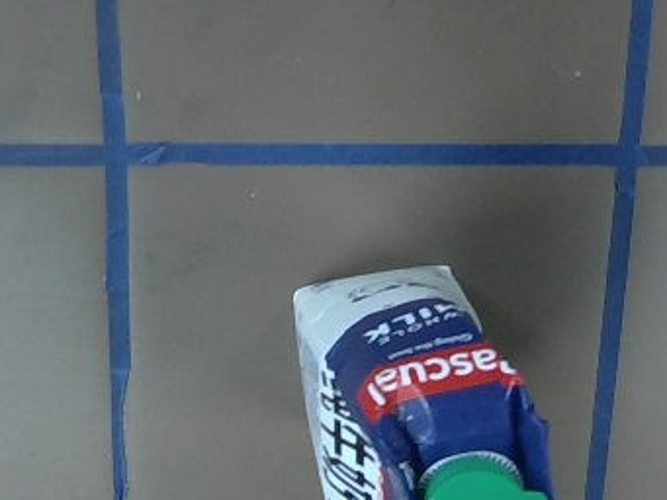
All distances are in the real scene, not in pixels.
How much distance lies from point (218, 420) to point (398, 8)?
212mm

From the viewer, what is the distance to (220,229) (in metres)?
0.42

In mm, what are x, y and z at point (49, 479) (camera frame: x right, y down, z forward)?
(-139, 113, 440)

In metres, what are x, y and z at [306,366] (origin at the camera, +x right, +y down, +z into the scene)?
(-0.012, 0.051, 0.393)

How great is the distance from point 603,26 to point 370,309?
18.3 cm

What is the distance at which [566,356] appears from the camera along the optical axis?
45.0 cm

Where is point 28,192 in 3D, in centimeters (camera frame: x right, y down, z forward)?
(-13.8, -2.6, 40.9)

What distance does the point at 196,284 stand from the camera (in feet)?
1.40

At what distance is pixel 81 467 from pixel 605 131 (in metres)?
0.30

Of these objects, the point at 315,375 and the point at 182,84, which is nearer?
the point at 315,375

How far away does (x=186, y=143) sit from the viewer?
41.1cm

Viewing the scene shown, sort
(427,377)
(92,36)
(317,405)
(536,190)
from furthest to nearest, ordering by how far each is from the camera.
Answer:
(536,190) > (92,36) > (317,405) > (427,377)

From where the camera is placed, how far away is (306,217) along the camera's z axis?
1.389 ft

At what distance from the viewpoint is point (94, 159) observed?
40.9 cm

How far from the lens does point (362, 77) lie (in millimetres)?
412

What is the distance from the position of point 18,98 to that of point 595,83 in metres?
0.26

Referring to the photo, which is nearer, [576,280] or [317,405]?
[317,405]

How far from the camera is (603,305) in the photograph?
44.6 cm

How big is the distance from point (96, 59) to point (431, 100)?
150mm

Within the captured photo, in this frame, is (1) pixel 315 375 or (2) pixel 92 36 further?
(2) pixel 92 36

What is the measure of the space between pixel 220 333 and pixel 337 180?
9.2cm

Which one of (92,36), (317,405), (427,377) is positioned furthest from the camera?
(92,36)

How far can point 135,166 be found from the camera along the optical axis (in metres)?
0.41
